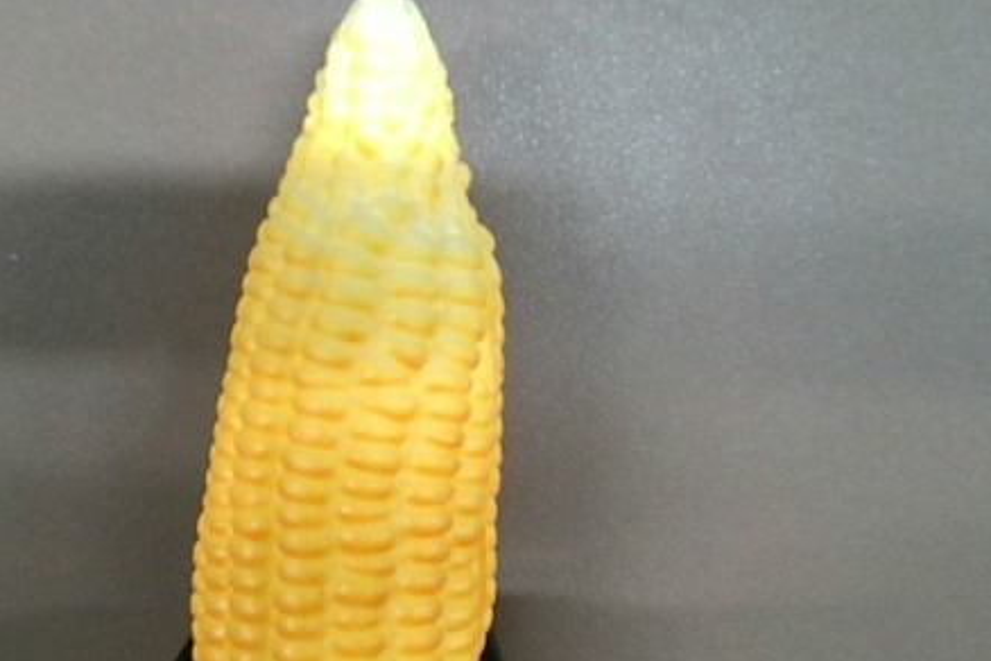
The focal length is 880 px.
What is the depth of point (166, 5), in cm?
13.7
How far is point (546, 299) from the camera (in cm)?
14.5
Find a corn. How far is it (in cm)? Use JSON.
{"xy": [342, 601], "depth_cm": 11.4}
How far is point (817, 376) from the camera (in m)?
0.147
